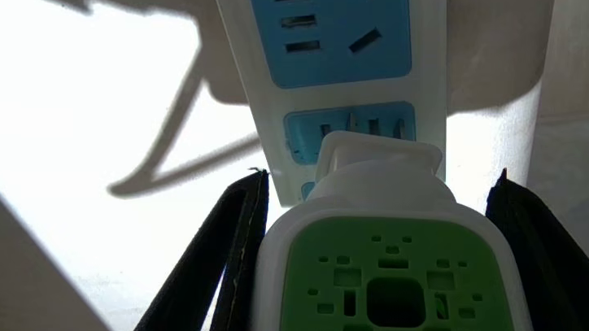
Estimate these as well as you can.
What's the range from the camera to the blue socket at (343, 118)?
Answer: 13.9 centimeters
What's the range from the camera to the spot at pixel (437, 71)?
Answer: 13.1 centimeters
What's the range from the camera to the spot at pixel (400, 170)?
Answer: 10.4 centimeters
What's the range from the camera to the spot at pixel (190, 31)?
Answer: 16.2 centimeters
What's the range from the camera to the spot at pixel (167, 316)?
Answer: 8.7 centimeters
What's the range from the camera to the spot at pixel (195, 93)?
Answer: 17.6 centimeters
